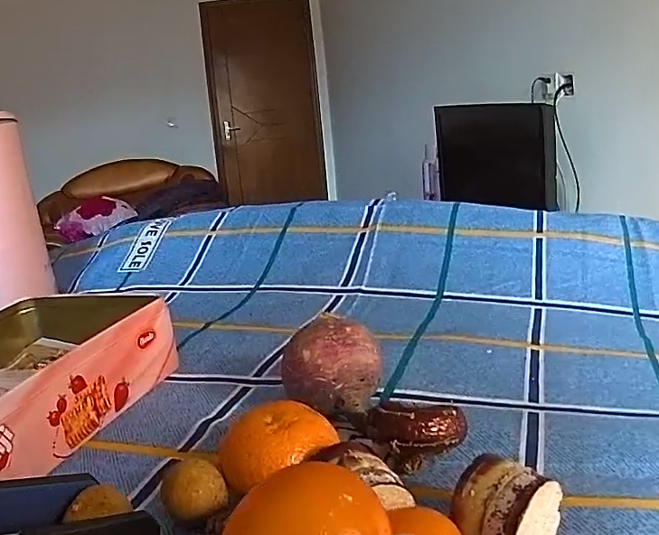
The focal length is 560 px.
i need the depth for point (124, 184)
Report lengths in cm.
377.5 cm
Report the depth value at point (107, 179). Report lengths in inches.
148.9 in
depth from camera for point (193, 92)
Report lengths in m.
4.213 m
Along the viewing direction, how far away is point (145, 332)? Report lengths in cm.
31.0 cm
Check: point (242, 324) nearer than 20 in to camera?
yes
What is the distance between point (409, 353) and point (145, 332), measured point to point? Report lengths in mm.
158 mm
